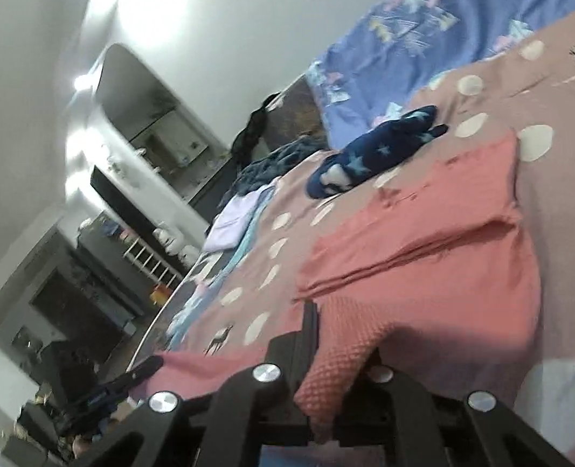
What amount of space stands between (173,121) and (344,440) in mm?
4614

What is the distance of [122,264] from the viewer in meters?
4.37

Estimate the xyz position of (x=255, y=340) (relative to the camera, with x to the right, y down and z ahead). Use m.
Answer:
(-0.059, 0.187, 0.557)

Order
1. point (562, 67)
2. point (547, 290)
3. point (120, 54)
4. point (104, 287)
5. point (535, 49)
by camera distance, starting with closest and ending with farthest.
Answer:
1. point (547, 290)
2. point (562, 67)
3. point (535, 49)
4. point (120, 54)
5. point (104, 287)

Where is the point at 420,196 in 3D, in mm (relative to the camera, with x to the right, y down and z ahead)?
(189, -53, 444)

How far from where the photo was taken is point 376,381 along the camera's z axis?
0.08 meters

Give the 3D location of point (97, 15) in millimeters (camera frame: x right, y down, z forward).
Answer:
(-1469, -1578, 1763)

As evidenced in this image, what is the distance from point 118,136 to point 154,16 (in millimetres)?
1589

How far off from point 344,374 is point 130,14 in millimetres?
2652

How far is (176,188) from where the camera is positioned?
13.219 feet

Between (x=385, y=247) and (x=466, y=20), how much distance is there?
3.301ft

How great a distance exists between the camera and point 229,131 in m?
2.19

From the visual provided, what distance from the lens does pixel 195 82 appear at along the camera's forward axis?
6.653ft

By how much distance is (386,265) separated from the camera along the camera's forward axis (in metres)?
0.39

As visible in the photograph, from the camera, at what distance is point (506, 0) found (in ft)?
2.36

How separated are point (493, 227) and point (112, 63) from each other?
3.27 meters

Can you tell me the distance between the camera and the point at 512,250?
246 millimetres

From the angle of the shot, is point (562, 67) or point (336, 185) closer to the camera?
point (562, 67)

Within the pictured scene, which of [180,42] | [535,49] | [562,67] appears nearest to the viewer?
[562,67]

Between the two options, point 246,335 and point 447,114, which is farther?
point 447,114

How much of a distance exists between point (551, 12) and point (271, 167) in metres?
1.36

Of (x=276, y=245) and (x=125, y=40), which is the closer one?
(x=276, y=245)

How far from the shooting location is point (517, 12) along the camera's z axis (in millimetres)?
712
